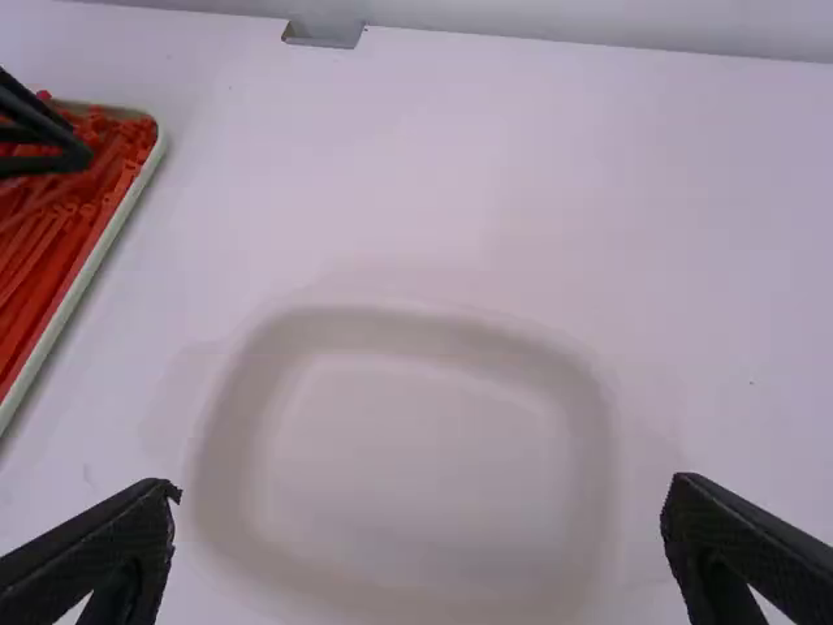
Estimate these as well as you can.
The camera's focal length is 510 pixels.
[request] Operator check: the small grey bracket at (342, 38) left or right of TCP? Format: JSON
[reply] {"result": "left"}
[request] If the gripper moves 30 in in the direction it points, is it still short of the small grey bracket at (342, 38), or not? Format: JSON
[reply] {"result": false}
